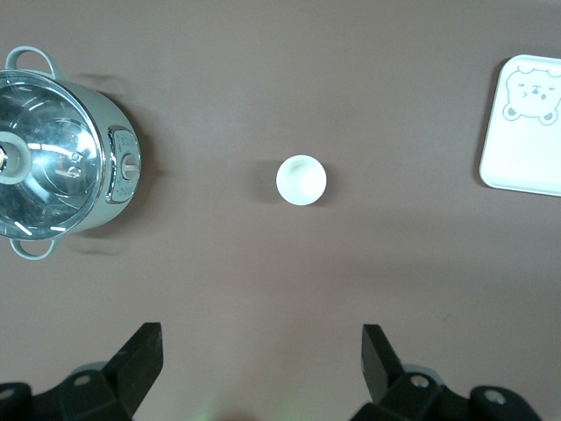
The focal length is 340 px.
1. Tell me the distance from the viewpoint to the cup at (301, 175). (in cm) No need to be exact. Say it as you would aloud.
Fifty-four centimetres
2. Hey, how wide's the cup at (301, 175) in cm? No need to be exact. Say it as you would aloud.
Eight centimetres
